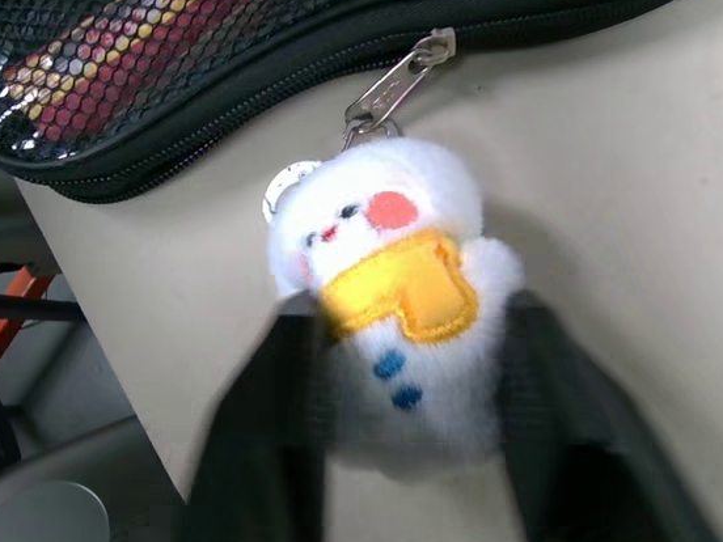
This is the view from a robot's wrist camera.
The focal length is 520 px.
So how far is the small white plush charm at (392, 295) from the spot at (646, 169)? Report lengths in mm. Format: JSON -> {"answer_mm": 82}
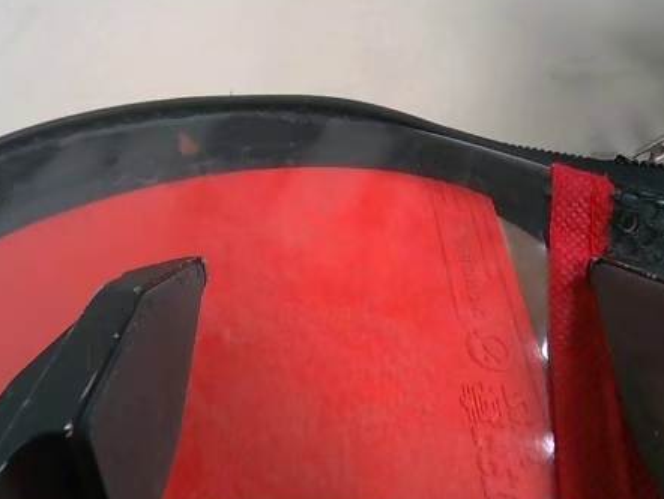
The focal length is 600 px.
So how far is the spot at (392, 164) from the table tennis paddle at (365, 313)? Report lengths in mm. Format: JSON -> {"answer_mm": 38}
